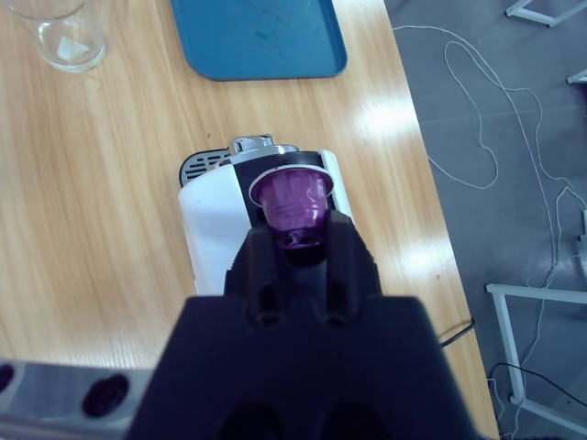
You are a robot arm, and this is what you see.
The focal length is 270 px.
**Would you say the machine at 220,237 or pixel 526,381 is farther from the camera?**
pixel 526,381

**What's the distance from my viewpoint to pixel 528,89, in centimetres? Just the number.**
207

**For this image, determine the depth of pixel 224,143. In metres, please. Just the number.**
0.35

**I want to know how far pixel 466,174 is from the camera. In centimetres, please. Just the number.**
170

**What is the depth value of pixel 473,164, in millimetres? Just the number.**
1728

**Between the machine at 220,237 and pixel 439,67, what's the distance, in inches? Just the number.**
81

